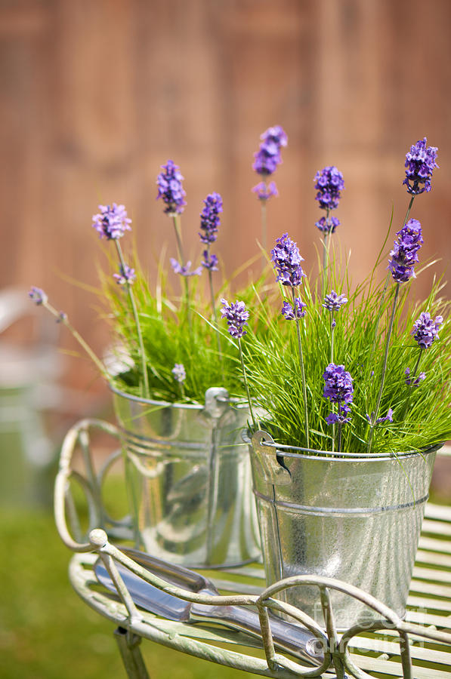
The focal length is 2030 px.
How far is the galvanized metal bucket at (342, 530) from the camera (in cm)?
173.2
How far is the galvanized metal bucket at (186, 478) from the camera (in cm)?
187.9
